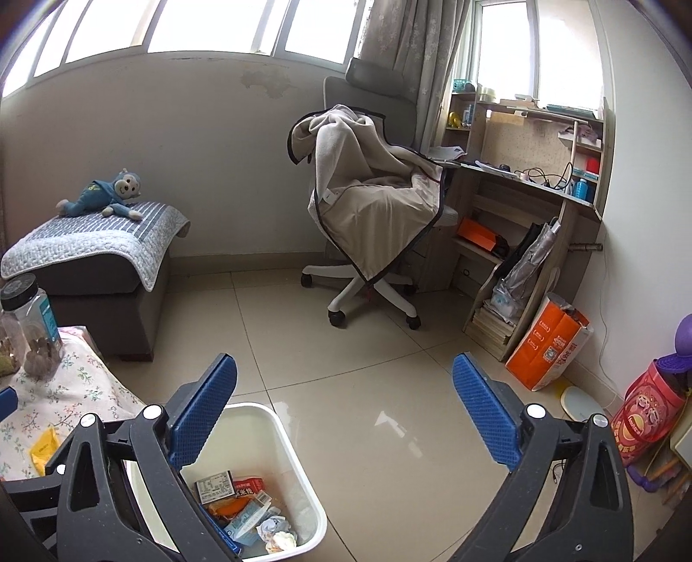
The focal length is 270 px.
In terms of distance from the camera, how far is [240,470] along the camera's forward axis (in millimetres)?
374

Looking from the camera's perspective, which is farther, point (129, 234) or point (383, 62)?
point (383, 62)

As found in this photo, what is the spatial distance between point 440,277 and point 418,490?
46.22 inches

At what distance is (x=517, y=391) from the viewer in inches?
31.21

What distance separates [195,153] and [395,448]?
1.292m

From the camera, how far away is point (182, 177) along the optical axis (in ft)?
3.068

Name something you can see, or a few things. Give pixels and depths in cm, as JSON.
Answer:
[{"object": "draped office chair", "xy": [372, 208], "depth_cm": 76.1}, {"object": "orange bag", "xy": [549, 346], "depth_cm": 74.0}, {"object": "bin", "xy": [277, 428], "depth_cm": 31.0}]

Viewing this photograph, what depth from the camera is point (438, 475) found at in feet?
1.654

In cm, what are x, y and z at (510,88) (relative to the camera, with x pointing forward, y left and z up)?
(104.5, -98.0, 116.6)

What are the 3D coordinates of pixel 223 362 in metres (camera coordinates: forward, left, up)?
(0.095, 0.049, -0.032)

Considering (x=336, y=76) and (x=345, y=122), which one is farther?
(x=336, y=76)

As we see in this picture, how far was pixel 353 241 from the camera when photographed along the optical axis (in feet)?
2.594

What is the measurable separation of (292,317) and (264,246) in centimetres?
47.4

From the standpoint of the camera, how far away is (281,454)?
0.989 feet

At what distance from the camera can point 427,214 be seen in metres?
0.809

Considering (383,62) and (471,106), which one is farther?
(471,106)

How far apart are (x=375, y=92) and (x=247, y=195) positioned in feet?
2.619

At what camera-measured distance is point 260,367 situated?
74.5 cm
